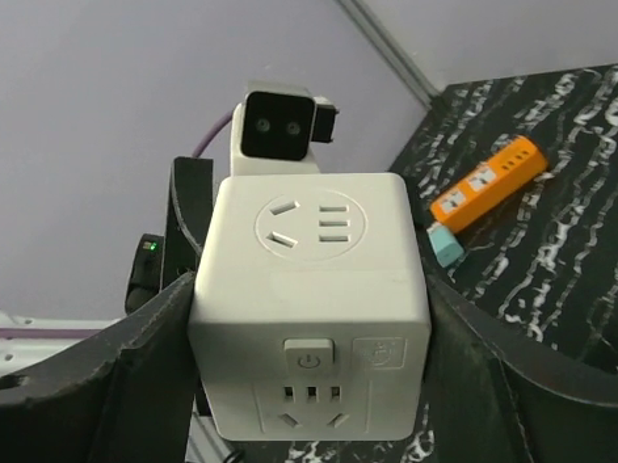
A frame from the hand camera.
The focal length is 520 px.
straight-line distance the point at (294, 426) to the white cube socket near (309, 281) - 2 inches.
straight-line distance the point at (95, 78) to the point at (213, 3) - 9 inches.
straight-line distance the point at (478, 5) to the point at (7, 286) - 32 inches.
straight-line distance the point at (135, 346) to the point at (352, 139) - 35 inches.
depth reading for the white cube socket near (309, 281) - 5 inches.
